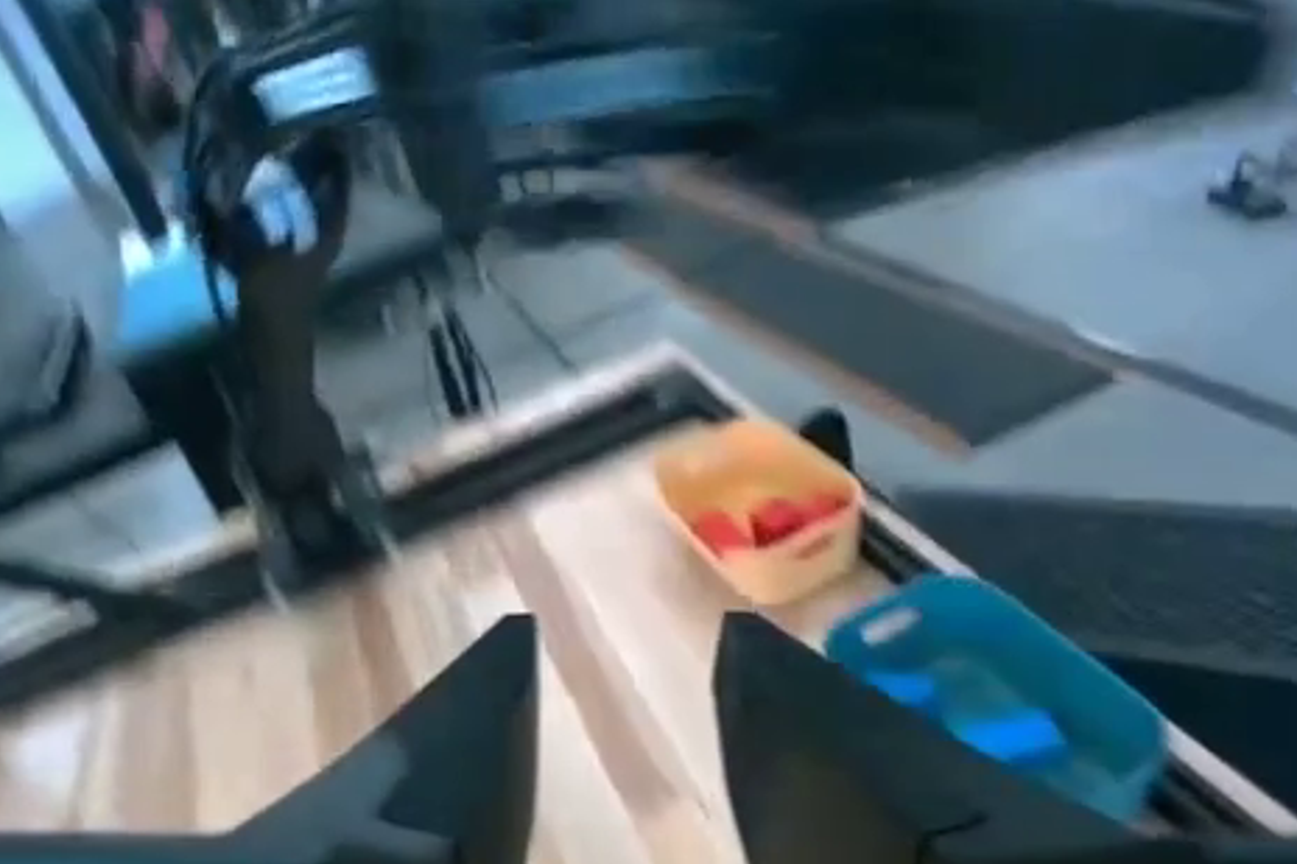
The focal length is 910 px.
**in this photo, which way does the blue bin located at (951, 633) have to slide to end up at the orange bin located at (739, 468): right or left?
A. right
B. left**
B. left

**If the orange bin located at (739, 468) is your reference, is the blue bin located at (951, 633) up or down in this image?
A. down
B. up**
A. down

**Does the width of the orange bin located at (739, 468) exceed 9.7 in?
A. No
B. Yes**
A. No

